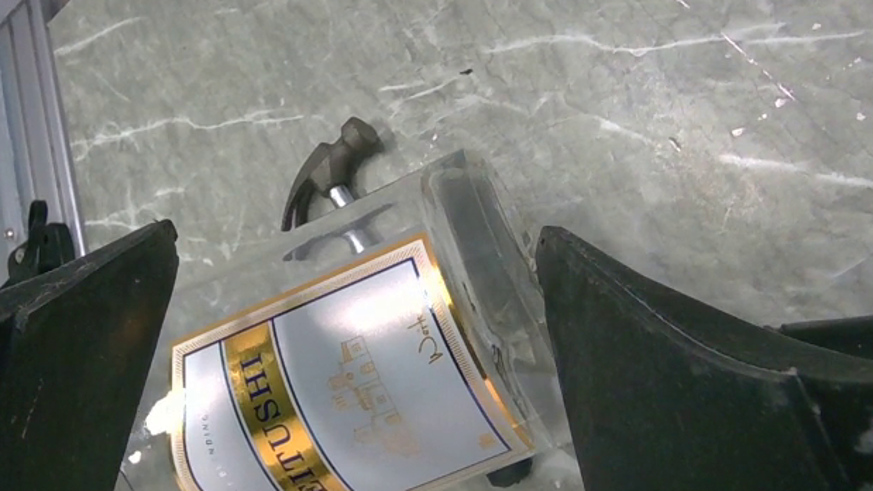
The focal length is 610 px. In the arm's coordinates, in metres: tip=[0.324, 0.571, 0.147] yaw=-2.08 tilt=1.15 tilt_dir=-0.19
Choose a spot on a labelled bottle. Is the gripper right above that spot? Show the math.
Labelled bottle: at (358, 376)
Going straight down, the gripper lands at: (533, 250)
Offset right in the picture: about -0.009 m
Offset up in the picture: about -0.036 m
Picture right, in the arm's axes = (cos(yaw), sin(yaw)) = (cos(-2.08), sin(-2.08)) = (-0.487, -0.873)
Picture up, in the arm's axes = (-sin(yaw), cos(yaw)) = (0.873, -0.487)
Move = offset right * picture right + offset up * picture up = -0.009 * (-0.487, -0.873) + (-0.036) * (0.873, -0.487) = (-0.027, 0.025) m
Goal = tip + move = (0.324, 0.571) + (-0.027, 0.025) = (0.297, 0.596) m
Distance to move = sqrt((-0.027)^2 + 0.025^2) = 0.037 m
Lined up (within 0.02 m)? 0.037 >= 0.02, so no
